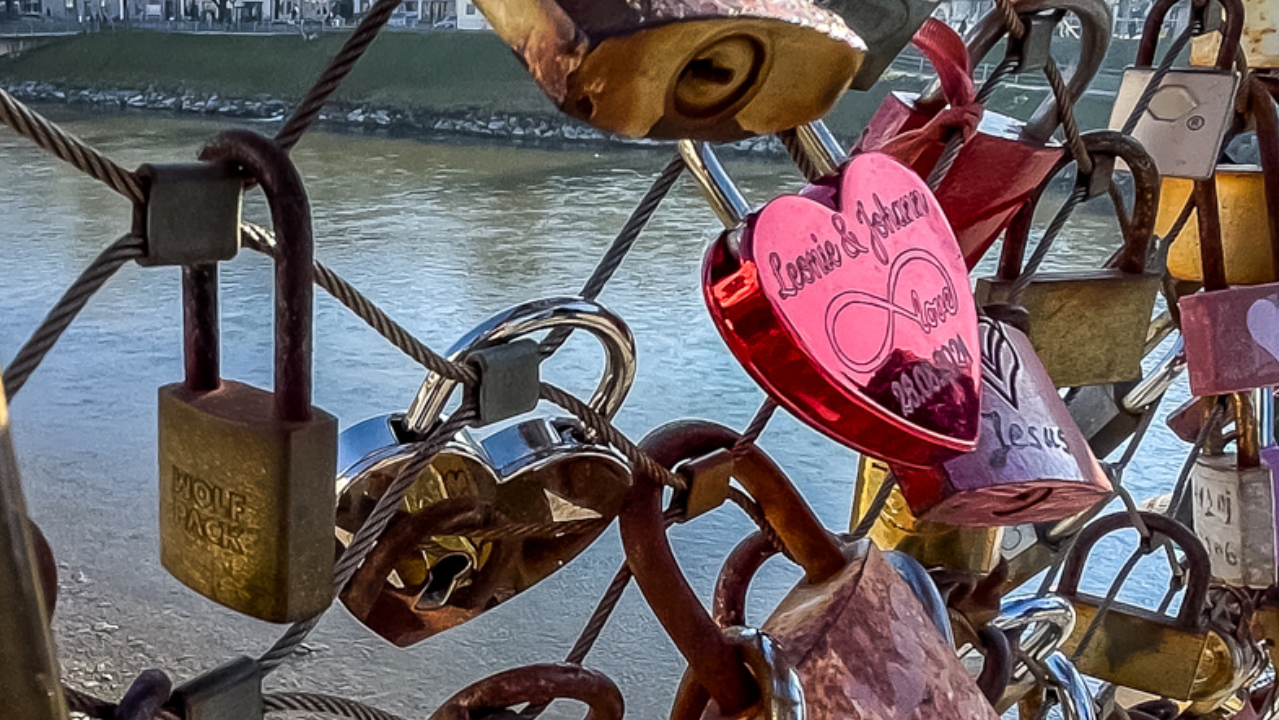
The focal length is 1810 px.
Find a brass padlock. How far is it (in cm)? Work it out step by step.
Pixel: (249, 432)
Endpoints: (249, 616), (257, 136)
Apparent span = √((257 - 249)² + (616 - 136)²) = 480 px
Actual span ≈ 6.5 cm
Distance from the camera = focal length · actual span / apparent span = 1810 · 6.5 / 480 = 24.5 cm
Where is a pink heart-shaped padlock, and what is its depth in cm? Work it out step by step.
Pixel: (856, 311)
Endpoints: (778, 197), (951, 452)
Apparent span = √((951 - 778)² + (452 - 197)²) = 308 px
Actual span ≈ 4.6 cm
Distance from the camera = focal length · actual span / apparent span = 1810 · 4.6 / 308 = 27.0 cm
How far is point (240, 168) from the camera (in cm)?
22.9
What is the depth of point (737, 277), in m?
0.26
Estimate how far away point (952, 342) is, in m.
0.29
